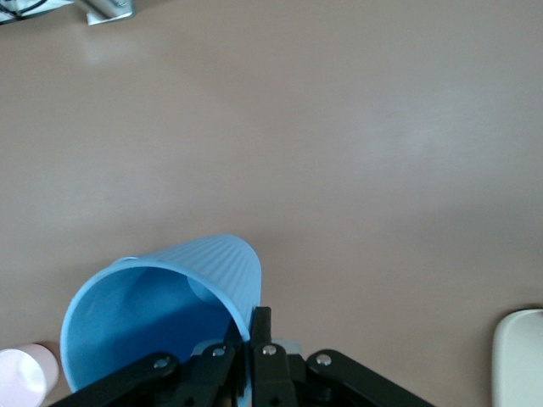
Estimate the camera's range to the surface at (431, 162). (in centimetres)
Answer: 50.9
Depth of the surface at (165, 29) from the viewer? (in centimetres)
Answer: 55.1
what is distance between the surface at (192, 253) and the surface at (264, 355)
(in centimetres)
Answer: 6.7
